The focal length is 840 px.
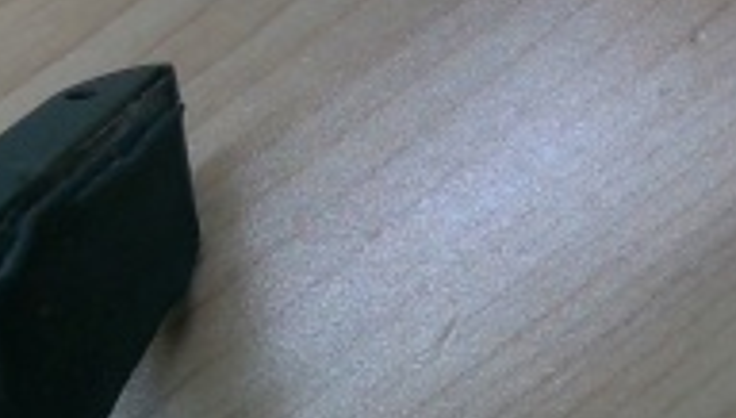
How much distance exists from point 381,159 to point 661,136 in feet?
0.120

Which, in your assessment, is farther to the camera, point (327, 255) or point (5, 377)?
point (327, 255)

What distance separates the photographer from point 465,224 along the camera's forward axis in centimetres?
10.4

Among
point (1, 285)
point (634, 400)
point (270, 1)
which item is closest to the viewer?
point (1, 285)

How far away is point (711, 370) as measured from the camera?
0.311ft

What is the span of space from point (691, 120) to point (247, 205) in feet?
0.191

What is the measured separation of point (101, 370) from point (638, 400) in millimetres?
57

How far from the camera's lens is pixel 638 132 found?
0.343ft

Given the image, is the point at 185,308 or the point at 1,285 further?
the point at 185,308

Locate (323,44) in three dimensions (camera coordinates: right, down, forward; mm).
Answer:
(-6, -23, 114)

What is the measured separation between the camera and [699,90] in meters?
0.105

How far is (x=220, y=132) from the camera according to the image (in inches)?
4.42

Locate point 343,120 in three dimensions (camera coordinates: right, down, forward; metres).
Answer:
(-0.003, -0.012, 0.111)

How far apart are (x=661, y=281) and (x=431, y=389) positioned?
30mm

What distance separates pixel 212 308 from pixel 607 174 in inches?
2.01

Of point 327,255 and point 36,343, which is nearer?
point 36,343

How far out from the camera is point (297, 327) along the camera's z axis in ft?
0.340

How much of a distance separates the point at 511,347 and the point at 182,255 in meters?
0.040

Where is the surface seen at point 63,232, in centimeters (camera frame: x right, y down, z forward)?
(-2.5, 0.2, 7.4)

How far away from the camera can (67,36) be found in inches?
4.71

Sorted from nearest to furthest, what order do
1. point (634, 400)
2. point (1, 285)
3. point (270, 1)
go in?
1. point (1, 285)
2. point (634, 400)
3. point (270, 1)

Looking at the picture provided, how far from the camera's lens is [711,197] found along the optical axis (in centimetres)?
10.1

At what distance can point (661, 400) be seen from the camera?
0.095m
